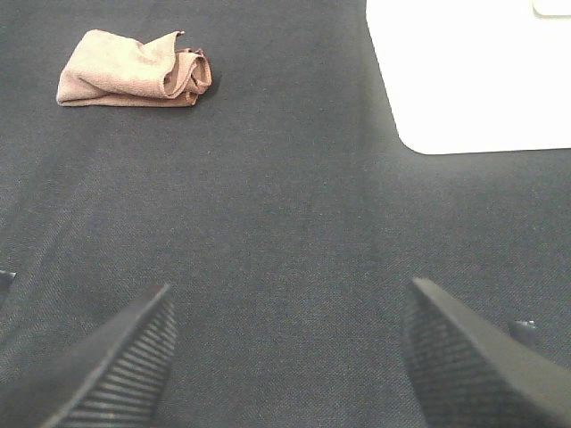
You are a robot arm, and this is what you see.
### Find the towel and give the pixel. Answer "n/a" if you can't see it.
(134, 69)

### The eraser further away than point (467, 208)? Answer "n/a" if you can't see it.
n/a

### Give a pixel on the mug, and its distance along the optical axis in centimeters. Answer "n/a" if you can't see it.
n/a

### Report the depth value at point (72, 244). Measure in centimeters.
The depth is 42.5 cm.

